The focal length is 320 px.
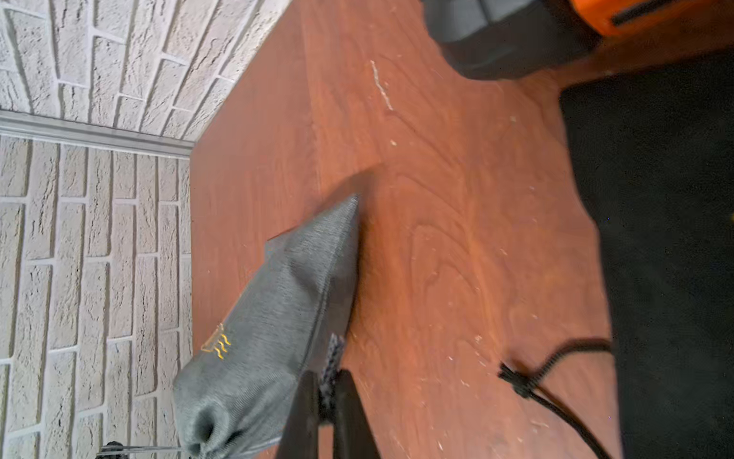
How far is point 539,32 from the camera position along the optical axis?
0.13 meters

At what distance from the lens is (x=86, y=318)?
0.58 metres

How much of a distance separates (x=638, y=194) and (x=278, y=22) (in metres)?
0.41

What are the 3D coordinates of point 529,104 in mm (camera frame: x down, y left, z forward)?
(-64, -86, 181)

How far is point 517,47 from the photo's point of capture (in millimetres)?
135

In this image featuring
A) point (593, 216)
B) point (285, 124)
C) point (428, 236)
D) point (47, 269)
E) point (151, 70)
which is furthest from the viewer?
point (47, 269)

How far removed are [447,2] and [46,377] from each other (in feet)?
2.66

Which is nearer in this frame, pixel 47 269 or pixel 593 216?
pixel 593 216

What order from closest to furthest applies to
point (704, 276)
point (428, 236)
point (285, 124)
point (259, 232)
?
1. point (704, 276)
2. point (428, 236)
3. point (285, 124)
4. point (259, 232)

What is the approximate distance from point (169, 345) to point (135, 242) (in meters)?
0.23

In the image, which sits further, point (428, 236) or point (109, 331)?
point (109, 331)

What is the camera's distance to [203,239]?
1.991 ft

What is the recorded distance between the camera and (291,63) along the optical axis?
0.36m

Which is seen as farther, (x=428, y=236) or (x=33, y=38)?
(x=33, y=38)

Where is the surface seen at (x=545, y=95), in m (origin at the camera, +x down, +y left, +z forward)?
(-0.066, -0.091, 0.176)

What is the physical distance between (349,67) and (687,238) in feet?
0.83

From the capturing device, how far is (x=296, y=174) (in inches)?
13.89

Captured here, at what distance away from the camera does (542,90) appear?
176 mm

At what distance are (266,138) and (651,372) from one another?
1.303 ft

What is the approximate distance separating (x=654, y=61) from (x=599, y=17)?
45mm

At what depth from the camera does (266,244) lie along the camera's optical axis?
405mm

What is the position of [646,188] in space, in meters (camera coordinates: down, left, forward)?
(-0.013, -0.091, 0.118)

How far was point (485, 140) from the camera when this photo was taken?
199 millimetres
